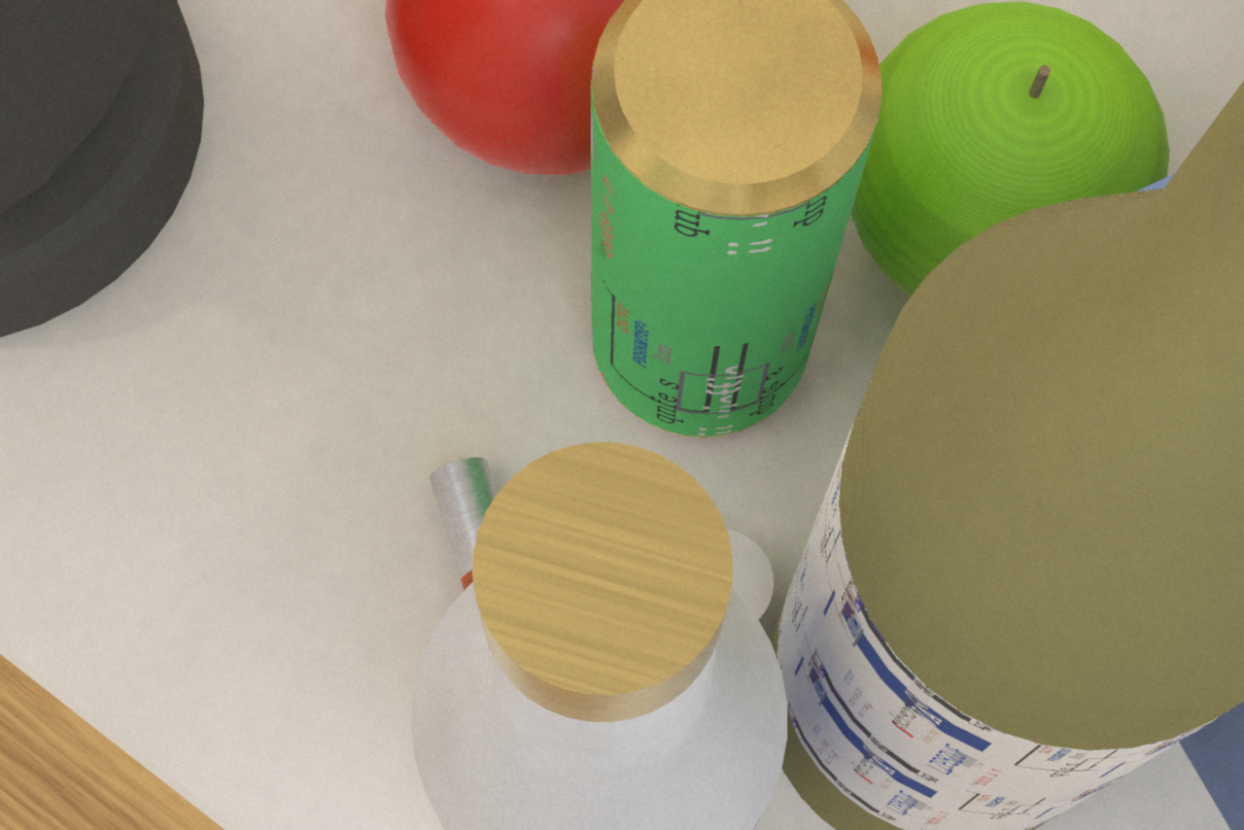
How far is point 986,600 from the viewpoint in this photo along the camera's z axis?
0.266 metres

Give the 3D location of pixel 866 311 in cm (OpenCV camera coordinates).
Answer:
(6.0, -2.5, 48.8)

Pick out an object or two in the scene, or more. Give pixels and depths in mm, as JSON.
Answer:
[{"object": "bottle", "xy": [600, 661], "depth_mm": 224}]

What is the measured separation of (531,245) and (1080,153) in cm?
13.8

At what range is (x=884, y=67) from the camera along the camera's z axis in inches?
17.85

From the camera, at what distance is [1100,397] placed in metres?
0.236

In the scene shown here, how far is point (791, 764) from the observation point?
0.437 metres

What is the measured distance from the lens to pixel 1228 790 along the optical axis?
0.439m

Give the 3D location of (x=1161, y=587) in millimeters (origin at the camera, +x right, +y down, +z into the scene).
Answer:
(68, 22, 250)

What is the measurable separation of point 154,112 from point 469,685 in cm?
22.8

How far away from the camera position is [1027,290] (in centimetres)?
25.2

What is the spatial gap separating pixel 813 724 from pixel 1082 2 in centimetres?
22.6

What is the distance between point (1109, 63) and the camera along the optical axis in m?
0.439

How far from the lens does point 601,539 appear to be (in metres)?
0.229

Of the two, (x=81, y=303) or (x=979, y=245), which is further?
(x=81, y=303)

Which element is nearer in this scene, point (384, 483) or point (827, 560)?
point (827, 560)

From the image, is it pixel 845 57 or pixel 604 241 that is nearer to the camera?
pixel 845 57

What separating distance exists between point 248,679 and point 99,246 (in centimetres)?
10.7
